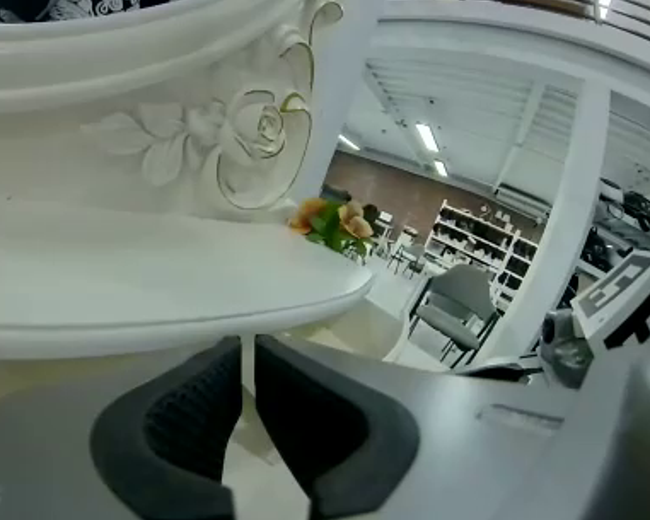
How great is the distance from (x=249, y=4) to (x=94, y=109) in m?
0.136

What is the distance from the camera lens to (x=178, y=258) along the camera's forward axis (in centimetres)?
13.4

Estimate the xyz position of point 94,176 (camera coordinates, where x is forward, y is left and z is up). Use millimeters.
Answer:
(118, 148, 51)

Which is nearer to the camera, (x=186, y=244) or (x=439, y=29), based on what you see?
(x=186, y=244)

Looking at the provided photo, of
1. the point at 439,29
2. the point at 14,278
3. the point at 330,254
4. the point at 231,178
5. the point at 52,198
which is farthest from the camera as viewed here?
the point at 439,29

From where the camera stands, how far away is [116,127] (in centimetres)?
11.4

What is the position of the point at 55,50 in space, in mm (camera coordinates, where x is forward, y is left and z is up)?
(54, 128, 102)

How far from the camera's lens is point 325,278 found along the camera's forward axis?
0.689ft

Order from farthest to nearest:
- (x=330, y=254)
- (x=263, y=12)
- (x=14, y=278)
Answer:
(x=330, y=254), (x=263, y=12), (x=14, y=278)

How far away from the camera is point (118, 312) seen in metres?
0.077

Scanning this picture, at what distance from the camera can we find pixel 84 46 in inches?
2.58

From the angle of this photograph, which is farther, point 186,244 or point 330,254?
point 330,254

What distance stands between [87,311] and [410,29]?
2887 mm

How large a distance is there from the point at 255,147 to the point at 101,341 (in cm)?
18.0

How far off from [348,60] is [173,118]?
0.302 meters

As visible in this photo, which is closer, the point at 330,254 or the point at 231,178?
the point at 231,178

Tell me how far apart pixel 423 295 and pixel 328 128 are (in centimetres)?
165.0

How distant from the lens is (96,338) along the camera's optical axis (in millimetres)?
65

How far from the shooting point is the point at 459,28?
1.655 metres

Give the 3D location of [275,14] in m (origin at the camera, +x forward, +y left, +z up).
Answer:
(0.148, 0.027, 0.195)

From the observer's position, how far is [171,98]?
0.133m

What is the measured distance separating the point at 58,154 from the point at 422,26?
2.835 metres

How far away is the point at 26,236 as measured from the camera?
7.2 cm
